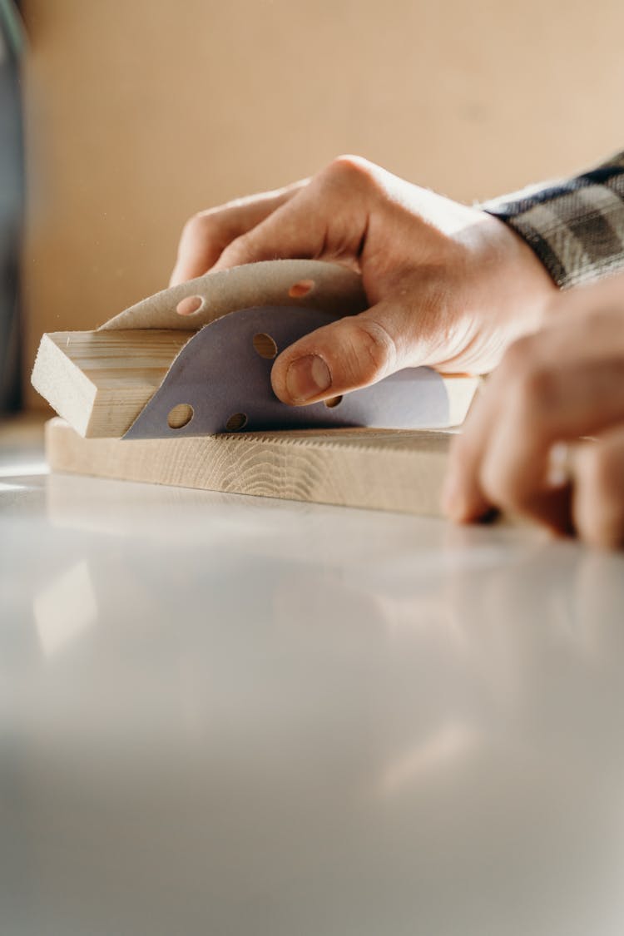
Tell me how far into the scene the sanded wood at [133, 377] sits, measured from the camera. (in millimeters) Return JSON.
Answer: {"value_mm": 590}
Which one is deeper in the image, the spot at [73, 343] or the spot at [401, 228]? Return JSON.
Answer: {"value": "spot at [401, 228]"}
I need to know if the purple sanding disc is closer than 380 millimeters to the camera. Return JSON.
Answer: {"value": false}
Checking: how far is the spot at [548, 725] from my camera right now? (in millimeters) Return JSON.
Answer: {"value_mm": 350}
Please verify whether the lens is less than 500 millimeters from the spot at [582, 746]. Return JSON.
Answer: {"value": true}
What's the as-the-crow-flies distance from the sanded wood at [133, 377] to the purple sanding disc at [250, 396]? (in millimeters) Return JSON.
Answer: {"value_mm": 56}
